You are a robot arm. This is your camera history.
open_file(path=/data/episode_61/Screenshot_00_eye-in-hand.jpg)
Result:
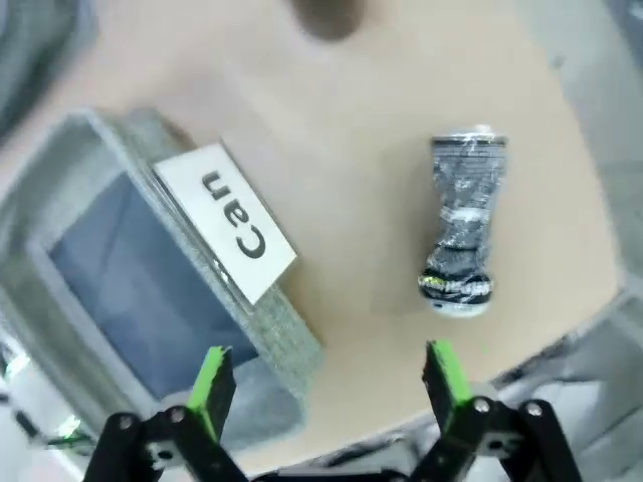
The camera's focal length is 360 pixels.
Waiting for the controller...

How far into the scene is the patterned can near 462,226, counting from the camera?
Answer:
23.9 cm.
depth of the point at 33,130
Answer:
27.3 cm.
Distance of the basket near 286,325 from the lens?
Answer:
26.4 cm.
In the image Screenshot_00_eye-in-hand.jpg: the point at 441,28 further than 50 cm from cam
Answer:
No.
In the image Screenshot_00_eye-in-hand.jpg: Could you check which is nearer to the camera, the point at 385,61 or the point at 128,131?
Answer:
The point at 128,131.
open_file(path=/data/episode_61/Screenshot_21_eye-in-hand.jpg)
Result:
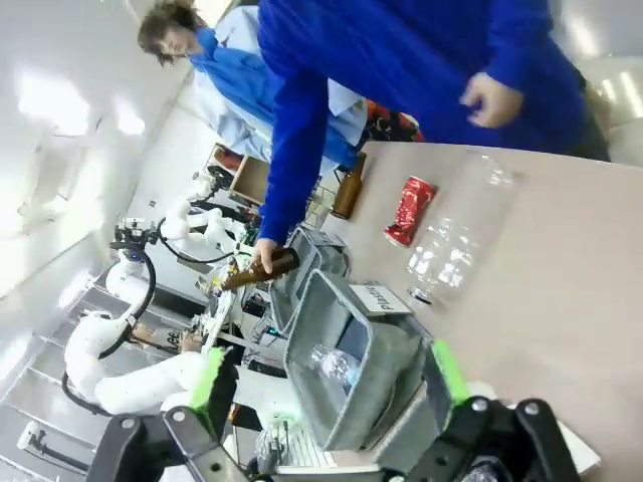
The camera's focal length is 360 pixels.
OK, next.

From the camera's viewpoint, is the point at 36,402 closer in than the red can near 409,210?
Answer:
No.
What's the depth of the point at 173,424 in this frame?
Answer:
8.9 cm.
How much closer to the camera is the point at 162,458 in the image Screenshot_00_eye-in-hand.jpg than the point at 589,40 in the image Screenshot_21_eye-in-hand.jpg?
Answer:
111.2 cm.
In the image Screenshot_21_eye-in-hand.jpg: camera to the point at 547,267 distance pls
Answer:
36.2 cm.
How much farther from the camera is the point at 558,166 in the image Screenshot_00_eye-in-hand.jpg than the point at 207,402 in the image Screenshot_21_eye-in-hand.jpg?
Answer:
15.5 cm.
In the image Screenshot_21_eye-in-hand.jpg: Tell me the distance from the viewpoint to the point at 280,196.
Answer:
77.8 cm.
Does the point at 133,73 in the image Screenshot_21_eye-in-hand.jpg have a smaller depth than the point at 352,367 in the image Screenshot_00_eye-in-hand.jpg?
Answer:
No.
